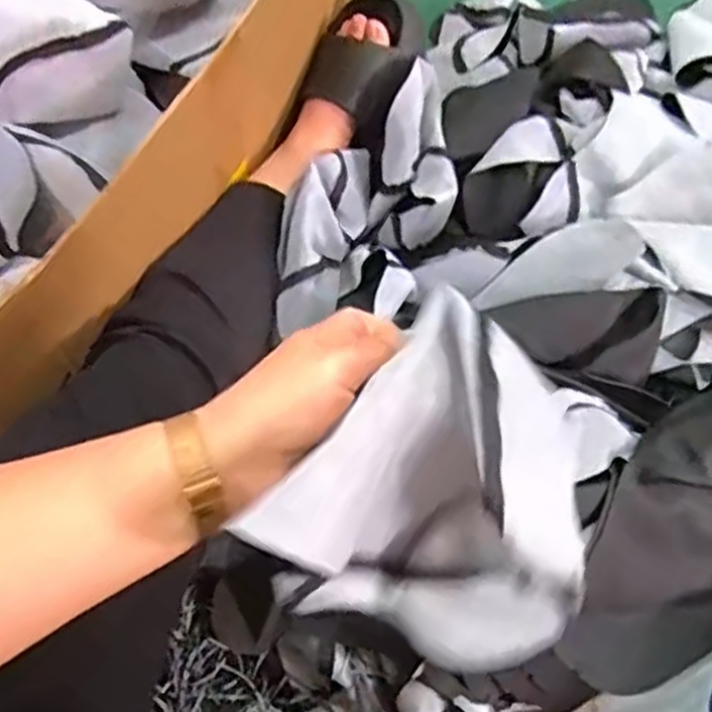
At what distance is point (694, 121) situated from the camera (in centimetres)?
82.1

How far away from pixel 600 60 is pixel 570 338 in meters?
0.341

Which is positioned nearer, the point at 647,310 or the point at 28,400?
the point at 28,400

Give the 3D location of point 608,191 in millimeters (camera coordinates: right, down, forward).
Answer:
(256, -167, 766)

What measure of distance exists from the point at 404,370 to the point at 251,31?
399mm

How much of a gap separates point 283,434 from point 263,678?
1.347ft

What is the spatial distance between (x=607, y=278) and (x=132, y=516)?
49.0 centimetres

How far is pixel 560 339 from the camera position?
658mm

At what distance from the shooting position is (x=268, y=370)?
1.206 feet

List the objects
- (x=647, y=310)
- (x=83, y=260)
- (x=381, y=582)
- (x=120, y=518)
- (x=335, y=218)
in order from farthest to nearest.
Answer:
(x=335, y=218), (x=647, y=310), (x=83, y=260), (x=381, y=582), (x=120, y=518)

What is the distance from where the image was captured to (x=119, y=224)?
571 mm

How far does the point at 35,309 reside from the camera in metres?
0.534

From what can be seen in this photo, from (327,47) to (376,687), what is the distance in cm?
62.6

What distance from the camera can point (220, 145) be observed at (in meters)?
0.667

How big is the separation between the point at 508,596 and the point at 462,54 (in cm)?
74.8

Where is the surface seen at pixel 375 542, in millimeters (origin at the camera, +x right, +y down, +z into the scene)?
(10, 99, 404)

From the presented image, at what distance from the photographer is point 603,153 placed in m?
0.760

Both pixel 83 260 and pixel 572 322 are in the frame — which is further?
pixel 572 322

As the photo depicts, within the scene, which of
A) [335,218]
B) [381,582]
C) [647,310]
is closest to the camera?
[381,582]

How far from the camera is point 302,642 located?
2.247ft

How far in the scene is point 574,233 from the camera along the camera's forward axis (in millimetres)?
689

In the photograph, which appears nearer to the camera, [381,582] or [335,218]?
[381,582]

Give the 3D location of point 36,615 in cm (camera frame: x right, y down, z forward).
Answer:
(-13.5, 11.0, 32.0)
